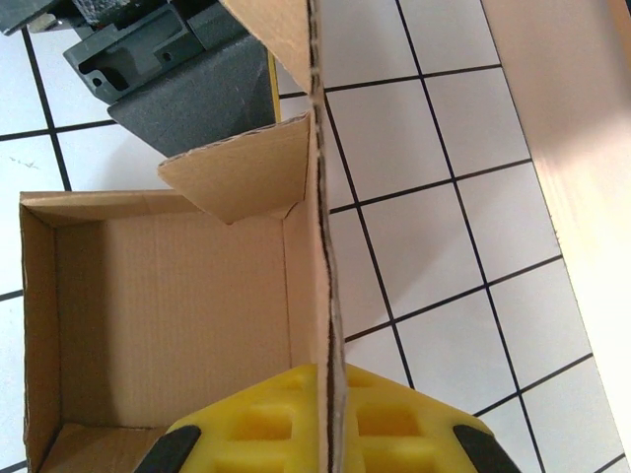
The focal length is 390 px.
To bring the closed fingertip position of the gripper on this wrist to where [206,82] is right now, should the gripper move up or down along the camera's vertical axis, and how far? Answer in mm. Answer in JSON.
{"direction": "up", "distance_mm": 87}

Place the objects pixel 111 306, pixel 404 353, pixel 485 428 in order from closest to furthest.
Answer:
pixel 485 428 < pixel 111 306 < pixel 404 353

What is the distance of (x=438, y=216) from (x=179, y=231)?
21.5cm

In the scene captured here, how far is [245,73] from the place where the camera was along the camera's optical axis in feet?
0.421

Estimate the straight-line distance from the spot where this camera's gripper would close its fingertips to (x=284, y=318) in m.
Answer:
0.187

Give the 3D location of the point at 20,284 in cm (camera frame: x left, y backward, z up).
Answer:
(18.5, -24.1, -2.7)

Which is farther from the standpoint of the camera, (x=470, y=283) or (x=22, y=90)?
(x=470, y=283)

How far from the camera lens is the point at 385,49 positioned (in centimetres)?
34.8

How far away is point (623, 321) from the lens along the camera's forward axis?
13.50 inches

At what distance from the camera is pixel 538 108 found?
36.4 centimetres

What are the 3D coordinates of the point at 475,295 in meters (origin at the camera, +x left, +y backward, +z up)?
(-0.142, -0.344, -0.048)

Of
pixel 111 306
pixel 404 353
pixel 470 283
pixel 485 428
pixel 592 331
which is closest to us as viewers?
pixel 485 428

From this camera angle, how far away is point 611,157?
1.040 feet

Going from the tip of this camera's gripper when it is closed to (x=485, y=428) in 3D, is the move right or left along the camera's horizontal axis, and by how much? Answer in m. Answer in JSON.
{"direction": "right", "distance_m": 0.025}

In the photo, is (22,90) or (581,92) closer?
(22,90)

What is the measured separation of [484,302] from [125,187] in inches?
12.07

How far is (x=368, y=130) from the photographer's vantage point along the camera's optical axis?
0.332 metres

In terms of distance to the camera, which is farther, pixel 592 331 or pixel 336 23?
pixel 592 331

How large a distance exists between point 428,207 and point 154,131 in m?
0.257

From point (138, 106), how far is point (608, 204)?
0.368m

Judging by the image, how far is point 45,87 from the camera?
0.260 m

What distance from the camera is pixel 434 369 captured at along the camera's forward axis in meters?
0.323

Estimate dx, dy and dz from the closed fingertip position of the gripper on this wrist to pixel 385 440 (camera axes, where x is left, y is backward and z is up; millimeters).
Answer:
(-8, 35, 5)

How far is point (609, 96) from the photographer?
12.10 inches

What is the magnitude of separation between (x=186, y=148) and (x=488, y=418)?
33.1 centimetres

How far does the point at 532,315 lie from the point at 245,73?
1.140 feet

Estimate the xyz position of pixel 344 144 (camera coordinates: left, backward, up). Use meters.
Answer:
(-0.024, -0.324, 0.080)
